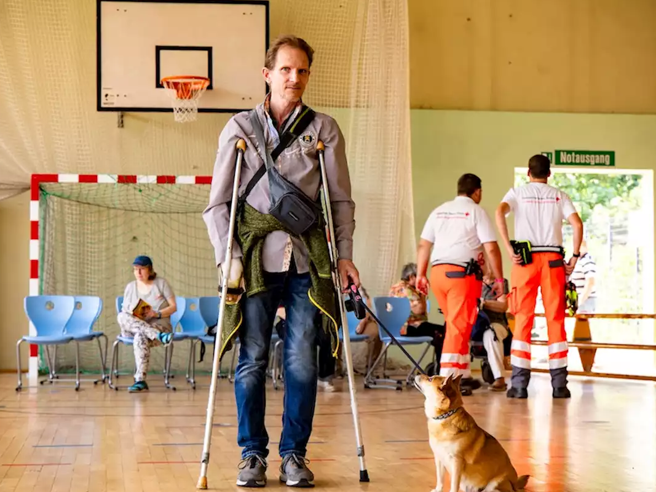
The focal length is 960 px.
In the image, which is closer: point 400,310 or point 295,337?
point 295,337

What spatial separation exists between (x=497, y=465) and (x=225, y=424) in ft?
8.53

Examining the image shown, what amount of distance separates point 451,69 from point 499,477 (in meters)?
8.12

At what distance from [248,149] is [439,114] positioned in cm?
746

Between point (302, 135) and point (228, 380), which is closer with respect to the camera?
point (302, 135)

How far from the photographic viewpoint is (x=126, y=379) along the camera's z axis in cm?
952

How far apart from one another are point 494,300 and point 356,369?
6.63 feet

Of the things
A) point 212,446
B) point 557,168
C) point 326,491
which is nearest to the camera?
point 326,491

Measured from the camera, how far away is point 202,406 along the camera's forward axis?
6999 millimetres

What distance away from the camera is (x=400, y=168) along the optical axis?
382 inches

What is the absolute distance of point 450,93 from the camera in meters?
11.1

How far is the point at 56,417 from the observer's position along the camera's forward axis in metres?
6.25

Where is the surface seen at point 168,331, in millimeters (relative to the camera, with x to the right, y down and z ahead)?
(-1446, 773, 8658)

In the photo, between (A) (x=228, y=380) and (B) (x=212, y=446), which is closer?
(B) (x=212, y=446)

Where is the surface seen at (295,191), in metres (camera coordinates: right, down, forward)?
(-0.12, -0.21, 3.63)

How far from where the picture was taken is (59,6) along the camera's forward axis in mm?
10255

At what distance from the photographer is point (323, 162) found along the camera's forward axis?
12.4 ft

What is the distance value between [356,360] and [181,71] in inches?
137

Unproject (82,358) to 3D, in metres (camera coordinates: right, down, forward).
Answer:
(-2.65, 1.21, 10.25)

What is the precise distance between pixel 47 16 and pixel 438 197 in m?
4.72

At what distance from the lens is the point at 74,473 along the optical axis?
4.07 m

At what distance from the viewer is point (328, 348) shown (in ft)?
27.9

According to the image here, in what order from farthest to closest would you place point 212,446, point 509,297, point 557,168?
point 557,168, point 509,297, point 212,446
